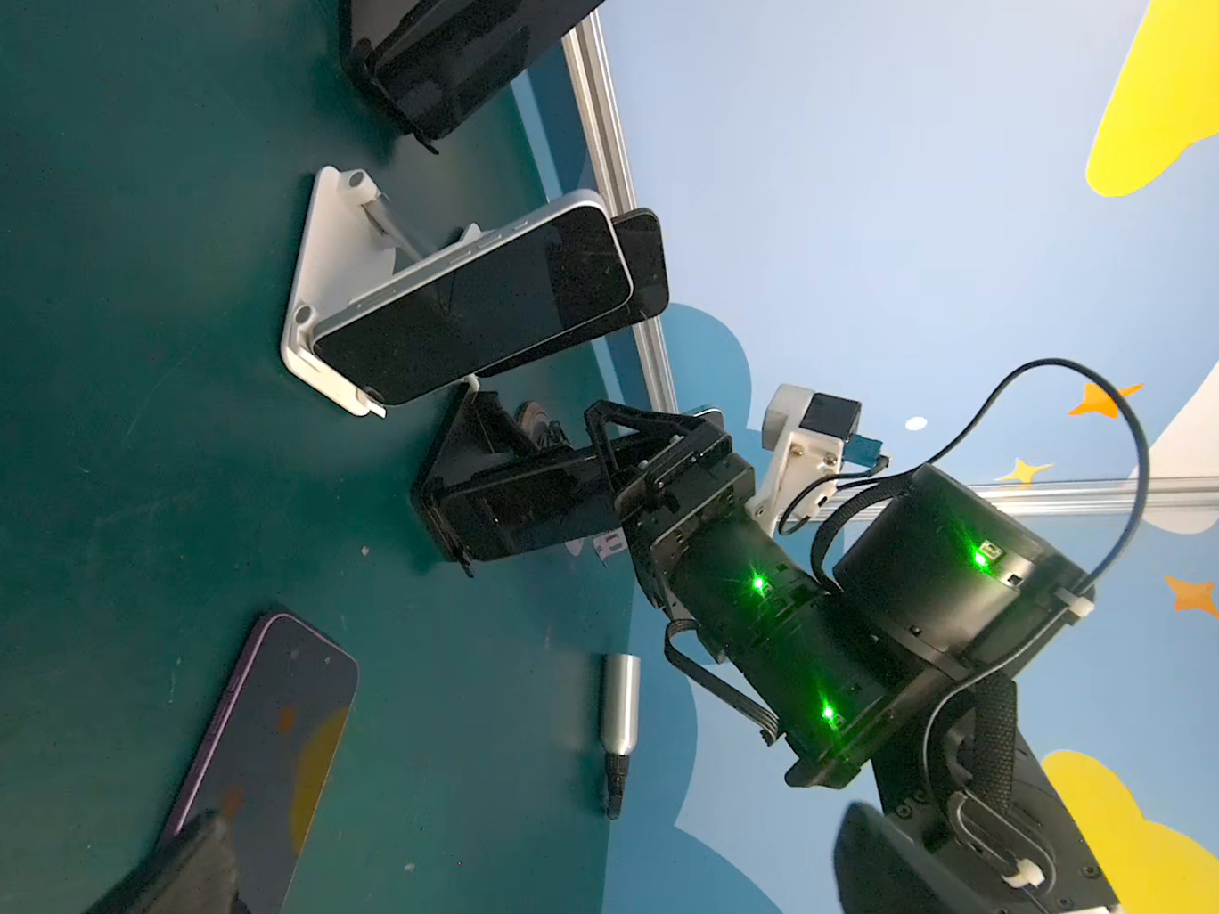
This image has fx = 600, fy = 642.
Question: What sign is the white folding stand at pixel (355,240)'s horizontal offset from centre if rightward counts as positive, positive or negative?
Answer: Negative

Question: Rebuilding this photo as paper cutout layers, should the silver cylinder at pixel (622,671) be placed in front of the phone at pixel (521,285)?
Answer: No

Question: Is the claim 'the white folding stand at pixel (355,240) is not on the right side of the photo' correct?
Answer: Yes

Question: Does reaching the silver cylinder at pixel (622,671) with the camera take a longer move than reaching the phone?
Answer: Yes

